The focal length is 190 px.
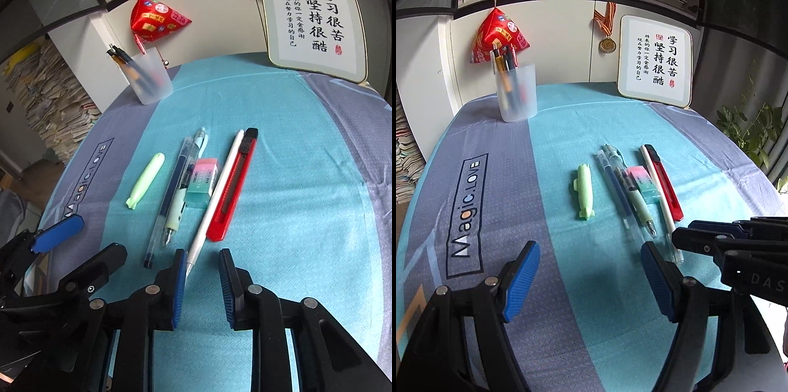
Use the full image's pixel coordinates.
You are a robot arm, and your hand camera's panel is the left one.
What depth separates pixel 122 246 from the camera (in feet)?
0.382

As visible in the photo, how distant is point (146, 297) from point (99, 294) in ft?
0.347

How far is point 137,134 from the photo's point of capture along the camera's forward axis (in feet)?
0.835

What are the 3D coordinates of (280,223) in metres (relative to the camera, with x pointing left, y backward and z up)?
(-0.061, -0.123, -0.019)

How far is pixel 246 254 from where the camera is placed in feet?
0.394

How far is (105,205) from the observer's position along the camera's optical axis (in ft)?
0.628

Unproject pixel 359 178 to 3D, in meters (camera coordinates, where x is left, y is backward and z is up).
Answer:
(-0.143, -0.115, 0.018)

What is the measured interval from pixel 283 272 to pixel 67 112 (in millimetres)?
1310

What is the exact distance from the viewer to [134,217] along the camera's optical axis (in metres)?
0.169

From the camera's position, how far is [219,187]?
14.9cm

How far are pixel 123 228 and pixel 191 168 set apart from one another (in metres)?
0.084

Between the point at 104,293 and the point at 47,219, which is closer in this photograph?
the point at 104,293

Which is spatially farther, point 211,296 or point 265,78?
point 265,78

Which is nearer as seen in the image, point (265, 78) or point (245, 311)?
point (245, 311)

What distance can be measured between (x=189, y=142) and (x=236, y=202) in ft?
0.299

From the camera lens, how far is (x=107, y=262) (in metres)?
0.106

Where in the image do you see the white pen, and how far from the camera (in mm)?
(218,193), 146 mm

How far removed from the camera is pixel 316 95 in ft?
0.627
